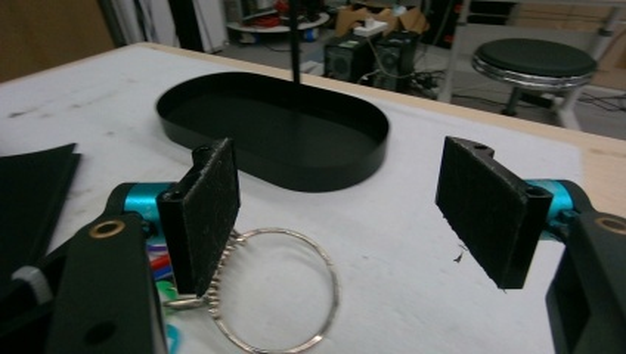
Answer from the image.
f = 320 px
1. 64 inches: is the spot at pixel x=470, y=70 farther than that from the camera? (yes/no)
Yes.
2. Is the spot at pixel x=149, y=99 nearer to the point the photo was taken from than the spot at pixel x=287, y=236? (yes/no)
No.
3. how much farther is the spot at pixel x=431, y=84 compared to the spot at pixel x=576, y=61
43.2 inches.
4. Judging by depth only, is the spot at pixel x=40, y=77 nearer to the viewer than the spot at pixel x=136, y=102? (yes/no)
No.
